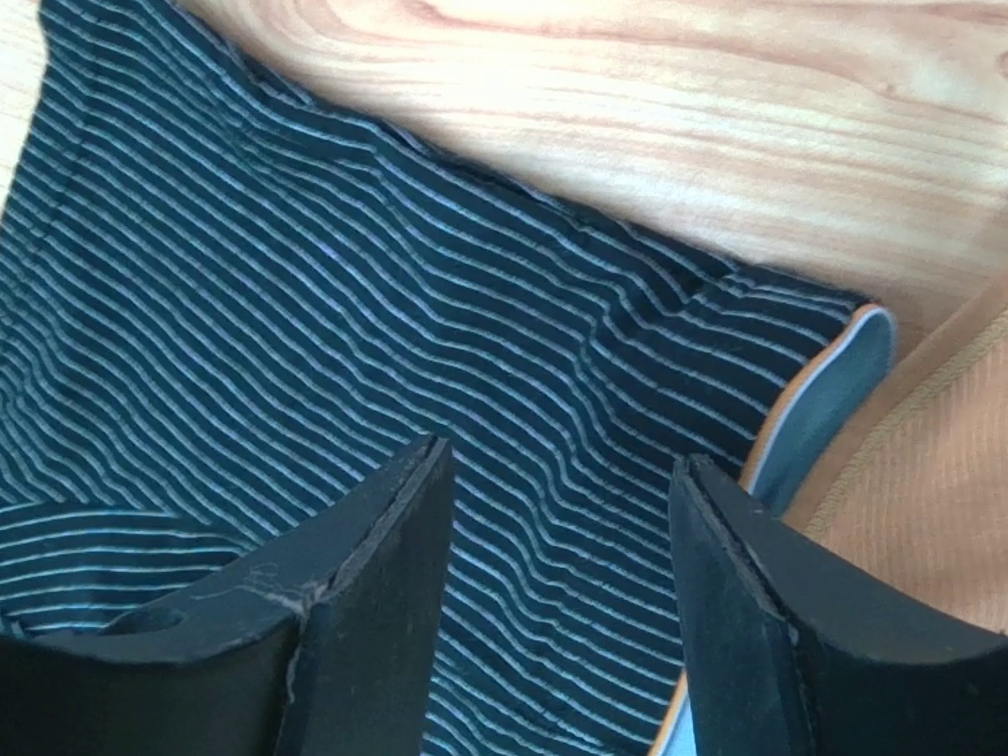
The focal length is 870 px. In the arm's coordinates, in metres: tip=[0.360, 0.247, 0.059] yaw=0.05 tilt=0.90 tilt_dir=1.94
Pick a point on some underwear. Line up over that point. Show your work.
Underwear: pixel (316, 335)
Going straight down, the gripper lands at: (619, 447)
Error right in the picture: about -0.080 m
Error up in the picture: about 0.024 m
Picture right, in the arm's axes = (cos(yaw), sin(yaw)) = (cos(0.05), sin(0.05)) = (0.999, 0.050)
Picture up, in the arm's axes = (-sin(yaw), cos(yaw)) = (-0.050, 0.999)
Move = error right * picture right + error up * picture up = -0.080 * (0.999, 0.050) + 0.024 * (-0.050, 0.999) = (-0.081, 0.020) m
Target = tip + move = (0.360, 0.247) + (-0.081, 0.020) = (0.279, 0.267) m
Distance to move = sqrt((-0.081)^2 + 0.020^2) = 0.083 m
Already lined up (within 0.02 m)? 0.083 >= 0.02, so no
